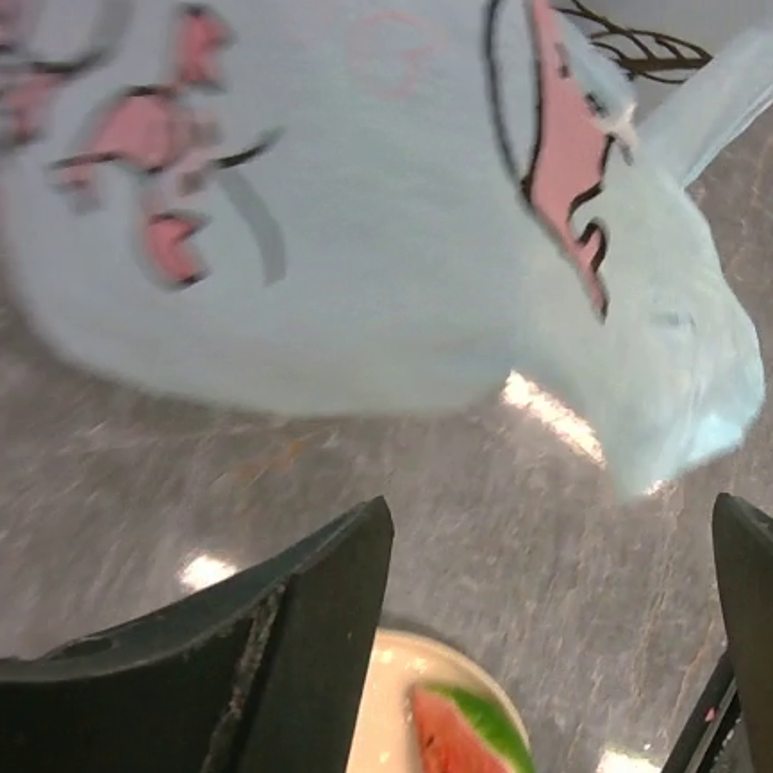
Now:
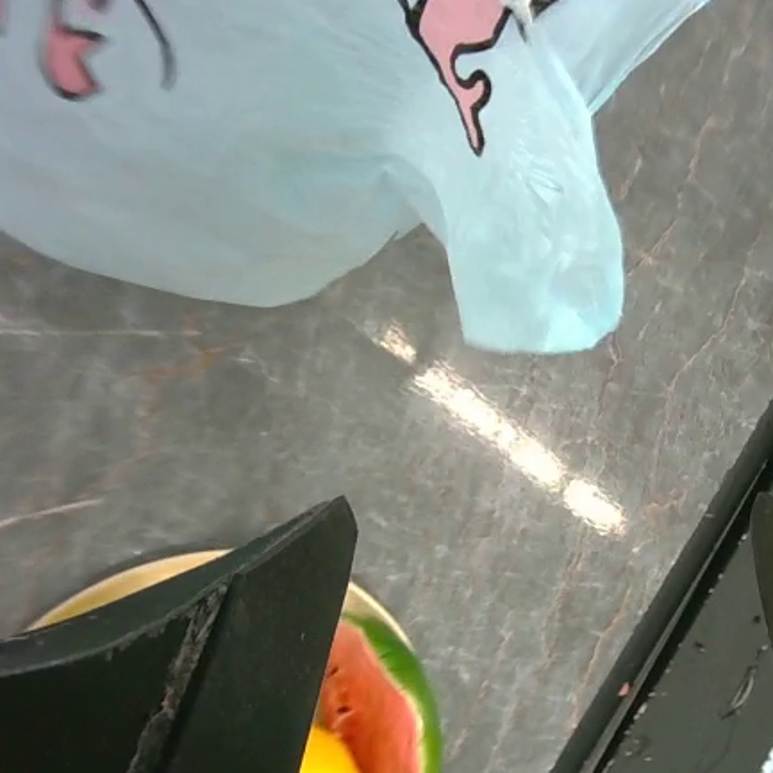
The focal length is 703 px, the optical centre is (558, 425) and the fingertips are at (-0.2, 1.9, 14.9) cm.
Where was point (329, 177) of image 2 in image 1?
[451, 369]
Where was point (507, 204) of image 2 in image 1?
[640, 358]
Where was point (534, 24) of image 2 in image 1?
[639, 140]
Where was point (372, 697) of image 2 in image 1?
[470, 763]
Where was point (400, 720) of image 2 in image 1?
out of view
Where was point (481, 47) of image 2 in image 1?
[592, 192]
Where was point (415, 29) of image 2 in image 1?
[528, 199]
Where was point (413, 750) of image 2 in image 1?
out of view
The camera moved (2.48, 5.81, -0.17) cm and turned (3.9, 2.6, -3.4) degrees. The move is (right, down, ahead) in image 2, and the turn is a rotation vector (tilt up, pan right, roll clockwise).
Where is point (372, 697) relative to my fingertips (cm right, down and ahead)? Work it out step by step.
Match in image 1: (470, 763)
Lens distortion: small
Corrected for the turn = (470, 763) rotated by (-3.9, -2.6, 3.4) degrees = (411, 820)
Shift in y = 820 - 697 = 123 px
Pixels from centre = 820 - 425 = 395 px
Depth = (focal length * move down - pixels from centre * move ahead) / shift = (703 * 5.81 - 395 * (-0.17)) / 123 = (4084.43 - (-67.15)) / 123 = 4151.58 / 123 = 33.8 cm
Right of the camera = (x - centre x) * depth / focal length = (372 - 558) * 33.8 / 703 = -8.9 cm
Down from the camera = (y - centre y) * depth / focal length = (697 - 425) * 33.8 / 703 = 13.1 cm
From the fingertips = (right, down, depth) - fingertips = (-8.9, 13.1, 33.8) - (-0.2, 1.9, 14.9) = (-8.7, 11.2, 18.9) cm
If I closed now, would that point be between the fingertips? no
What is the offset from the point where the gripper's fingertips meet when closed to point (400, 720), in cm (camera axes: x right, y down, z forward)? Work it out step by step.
Match in image 1: out of view, so can't triangulate
Estimated depth: about 33.2 cm
Right of the camera: about -7.5 cm
Down from the camera: about 14.1 cm
From the fingertips = (right, down, depth) - fingertips = (-7.5, 14.1, 33.2) - (-0.2, 1.9, 14.9) = (-7.3, 12.2, 18.3) cm
If I closed now, would that point be between the fingertips? no
